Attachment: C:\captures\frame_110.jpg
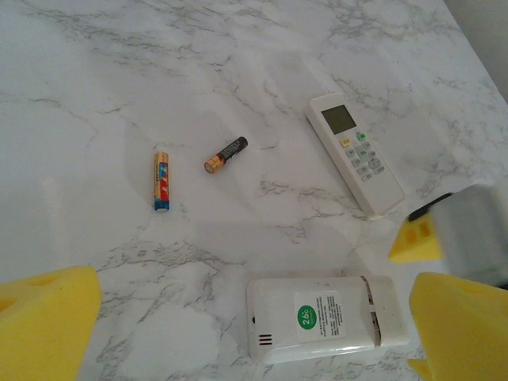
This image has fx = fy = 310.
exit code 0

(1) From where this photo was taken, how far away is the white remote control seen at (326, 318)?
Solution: 21.8 cm
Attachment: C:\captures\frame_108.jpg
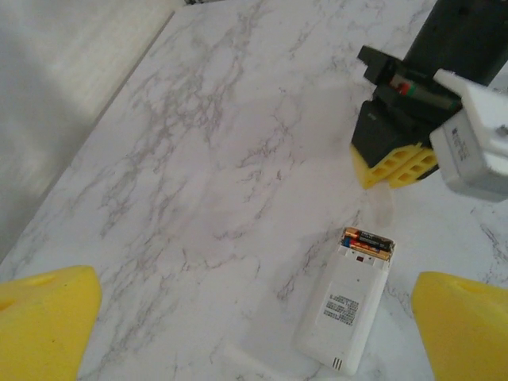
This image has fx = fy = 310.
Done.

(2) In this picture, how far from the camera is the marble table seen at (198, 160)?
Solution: 44.8 cm
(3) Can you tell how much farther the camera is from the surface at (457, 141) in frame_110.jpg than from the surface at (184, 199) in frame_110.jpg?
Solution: 20.1 cm
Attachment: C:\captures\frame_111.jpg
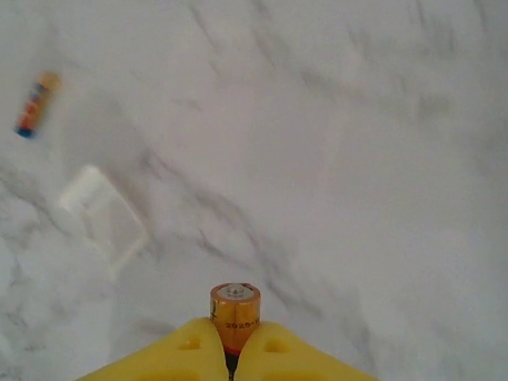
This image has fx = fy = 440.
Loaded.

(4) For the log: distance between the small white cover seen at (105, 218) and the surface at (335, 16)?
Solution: 16.4 cm
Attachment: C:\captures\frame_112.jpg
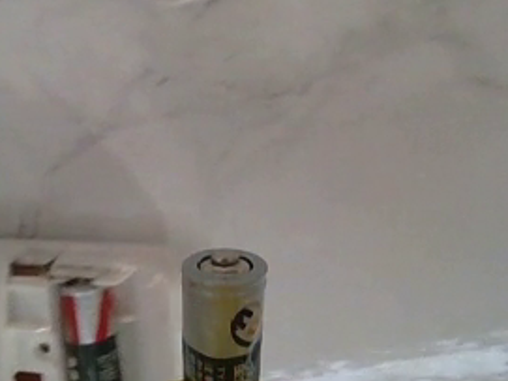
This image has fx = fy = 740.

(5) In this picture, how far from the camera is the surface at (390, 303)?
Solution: 14.5 cm
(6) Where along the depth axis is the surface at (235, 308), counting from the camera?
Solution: 8.5 cm
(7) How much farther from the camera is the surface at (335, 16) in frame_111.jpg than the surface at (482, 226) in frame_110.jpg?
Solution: 8.6 cm
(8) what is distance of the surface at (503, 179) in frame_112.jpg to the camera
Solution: 13.5 cm
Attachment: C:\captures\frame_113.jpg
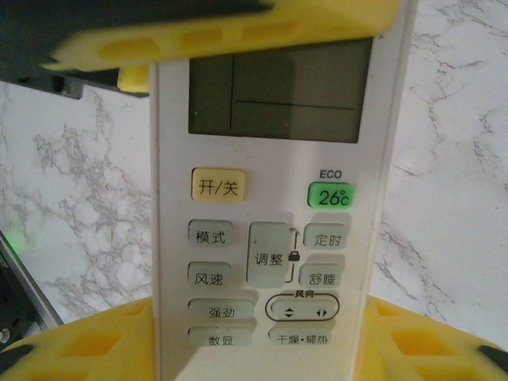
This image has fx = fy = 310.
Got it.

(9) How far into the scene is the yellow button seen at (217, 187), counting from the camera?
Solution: 6.6 cm
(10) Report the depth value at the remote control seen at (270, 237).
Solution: 7.0 cm
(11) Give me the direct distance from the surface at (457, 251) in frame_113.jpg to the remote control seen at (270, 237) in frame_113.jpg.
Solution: 19.6 cm
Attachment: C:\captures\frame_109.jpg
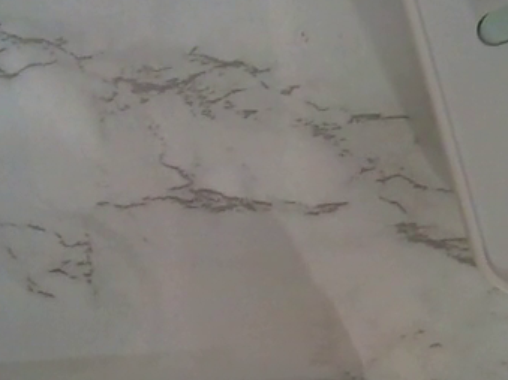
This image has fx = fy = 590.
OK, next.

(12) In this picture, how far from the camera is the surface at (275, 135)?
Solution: 10.7 cm
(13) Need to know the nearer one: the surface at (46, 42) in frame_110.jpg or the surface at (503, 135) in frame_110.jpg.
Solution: the surface at (46, 42) in frame_110.jpg
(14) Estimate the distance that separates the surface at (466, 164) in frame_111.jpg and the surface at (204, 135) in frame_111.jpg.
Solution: 12.5 cm
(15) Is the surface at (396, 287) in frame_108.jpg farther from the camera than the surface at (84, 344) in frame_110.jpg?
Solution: yes
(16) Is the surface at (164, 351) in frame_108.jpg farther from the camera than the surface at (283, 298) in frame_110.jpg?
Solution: yes
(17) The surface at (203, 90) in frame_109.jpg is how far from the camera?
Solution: 11.0 cm
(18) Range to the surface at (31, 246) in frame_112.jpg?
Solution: 15.6 cm
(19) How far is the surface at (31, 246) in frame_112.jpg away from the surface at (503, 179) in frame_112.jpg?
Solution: 9.6 cm
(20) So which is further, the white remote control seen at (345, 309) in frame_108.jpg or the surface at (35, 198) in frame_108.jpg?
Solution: the surface at (35, 198) in frame_108.jpg
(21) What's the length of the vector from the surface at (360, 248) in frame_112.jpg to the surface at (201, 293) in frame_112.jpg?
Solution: 6.5 cm
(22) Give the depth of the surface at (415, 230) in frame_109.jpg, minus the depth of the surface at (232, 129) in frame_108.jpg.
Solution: -35.5 cm
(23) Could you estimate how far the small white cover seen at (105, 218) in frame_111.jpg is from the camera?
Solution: 24.5 cm
